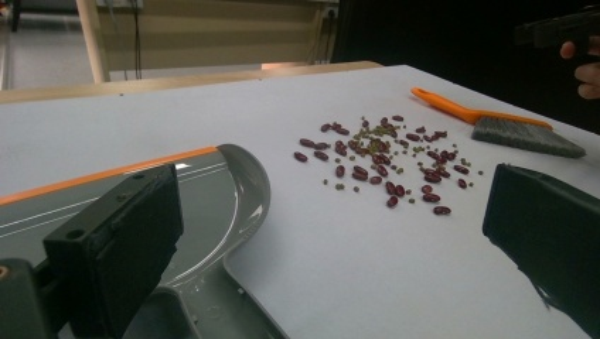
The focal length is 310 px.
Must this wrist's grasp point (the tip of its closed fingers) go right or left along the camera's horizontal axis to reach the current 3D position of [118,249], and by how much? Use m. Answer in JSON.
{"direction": "left", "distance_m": 0.048}

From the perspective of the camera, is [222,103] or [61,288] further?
[222,103]

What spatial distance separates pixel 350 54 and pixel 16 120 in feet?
4.54

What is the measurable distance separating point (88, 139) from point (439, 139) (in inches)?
15.26

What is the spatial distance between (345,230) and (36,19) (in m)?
3.97

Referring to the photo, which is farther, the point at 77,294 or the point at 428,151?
the point at 428,151

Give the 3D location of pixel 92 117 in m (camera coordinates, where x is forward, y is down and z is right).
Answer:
(0.311, -0.052, -0.210)

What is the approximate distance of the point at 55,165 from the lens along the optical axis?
0.782 feet

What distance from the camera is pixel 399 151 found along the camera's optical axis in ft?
1.13

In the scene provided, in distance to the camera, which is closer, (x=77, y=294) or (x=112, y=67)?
(x=77, y=294)

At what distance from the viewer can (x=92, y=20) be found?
1208 millimetres

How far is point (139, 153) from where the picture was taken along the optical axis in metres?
0.27

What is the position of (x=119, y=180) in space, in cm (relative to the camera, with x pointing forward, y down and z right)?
(23.3, 0.9, -13.7)

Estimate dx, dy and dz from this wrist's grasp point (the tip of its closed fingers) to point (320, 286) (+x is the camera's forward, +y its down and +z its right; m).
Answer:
(0.071, 0.064, 0.002)

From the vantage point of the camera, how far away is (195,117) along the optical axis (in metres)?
0.34

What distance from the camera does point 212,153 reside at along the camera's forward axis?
0.28m

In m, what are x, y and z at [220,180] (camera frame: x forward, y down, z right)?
(0.251, 0.009, -0.064)

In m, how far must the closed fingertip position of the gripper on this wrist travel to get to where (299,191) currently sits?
0.14

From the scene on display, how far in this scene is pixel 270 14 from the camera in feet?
5.07

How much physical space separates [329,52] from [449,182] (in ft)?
5.43

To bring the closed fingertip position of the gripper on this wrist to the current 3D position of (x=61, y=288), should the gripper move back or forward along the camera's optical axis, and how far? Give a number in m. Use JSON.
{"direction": "back", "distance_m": 0.056}

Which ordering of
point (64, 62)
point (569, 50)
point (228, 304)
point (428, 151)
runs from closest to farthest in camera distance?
point (228, 304) → point (428, 151) → point (569, 50) → point (64, 62)

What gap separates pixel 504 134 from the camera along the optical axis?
1.298 ft

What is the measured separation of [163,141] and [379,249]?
0.22 metres

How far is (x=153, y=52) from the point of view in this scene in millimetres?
1352

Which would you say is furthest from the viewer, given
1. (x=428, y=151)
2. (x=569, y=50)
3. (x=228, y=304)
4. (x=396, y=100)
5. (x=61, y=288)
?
(x=396, y=100)

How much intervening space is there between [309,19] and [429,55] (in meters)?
0.84
